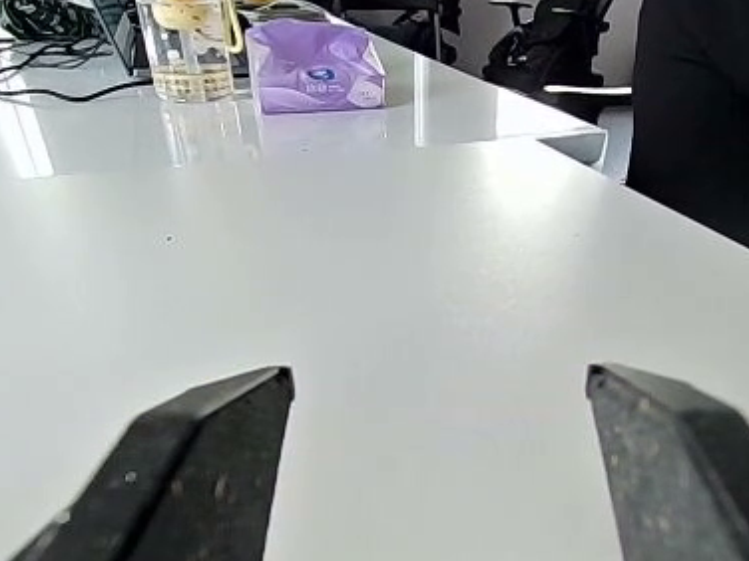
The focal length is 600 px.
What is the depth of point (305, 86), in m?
0.56
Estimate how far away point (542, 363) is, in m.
0.23
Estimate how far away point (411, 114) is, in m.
0.58
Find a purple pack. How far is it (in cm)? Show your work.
Position in the image: (309, 64)
Opposite edges: (250, 67), (380, 61)
Size in pixels = sqrt((380 - 250)**2 + (67 - 61)**2) = 130 px
True size ~ 11.9 cm
Depth = focal length * true size / size in pixels = 600 * 11.9 / 130 = 54.9 cm
